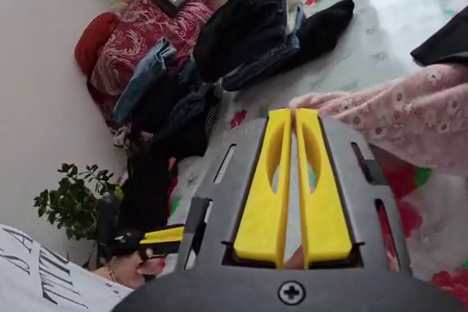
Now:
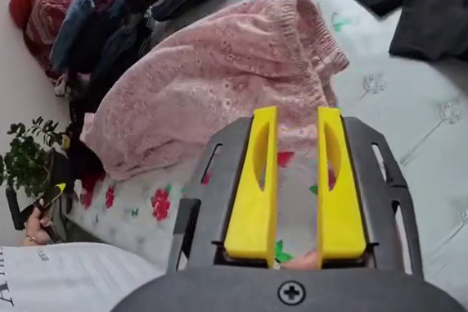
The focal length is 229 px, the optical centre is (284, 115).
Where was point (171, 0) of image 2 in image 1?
[244, 71]
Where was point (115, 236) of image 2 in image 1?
hidden
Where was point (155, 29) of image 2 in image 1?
[224, 99]
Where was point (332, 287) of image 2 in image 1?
on the gripper
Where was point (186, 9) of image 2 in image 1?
[257, 82]
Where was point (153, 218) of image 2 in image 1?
hidden
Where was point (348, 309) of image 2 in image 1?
on the gripper
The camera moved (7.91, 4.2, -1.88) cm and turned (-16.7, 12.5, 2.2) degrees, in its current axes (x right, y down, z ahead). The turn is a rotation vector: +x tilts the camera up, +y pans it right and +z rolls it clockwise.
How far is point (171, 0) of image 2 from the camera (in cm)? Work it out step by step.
In image 1: (244, 71)
Lens distortion: too large to triangulate
Estimated depth ≈ 68.3 cm
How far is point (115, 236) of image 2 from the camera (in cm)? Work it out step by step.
In image 1: hidden, so can't triangulate
Estimated depth ≈ 55.1 cm
